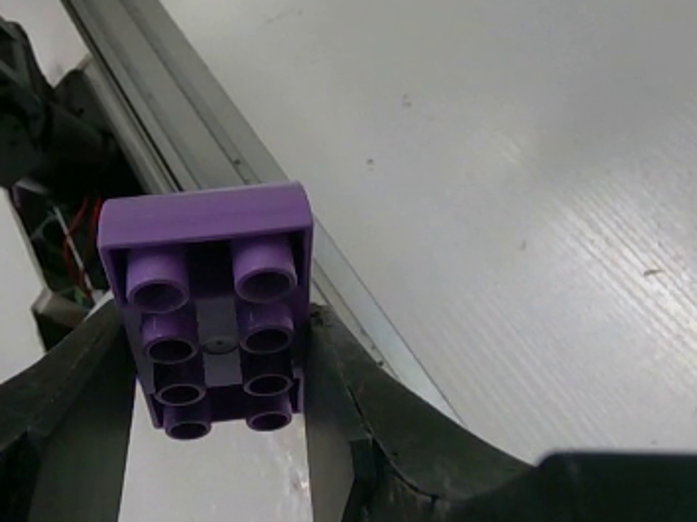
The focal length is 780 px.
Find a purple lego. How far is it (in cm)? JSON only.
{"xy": [207, 270], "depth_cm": 12.1}
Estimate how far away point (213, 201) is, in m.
0.12
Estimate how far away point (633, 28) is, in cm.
37.8
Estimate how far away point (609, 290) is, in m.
0.34
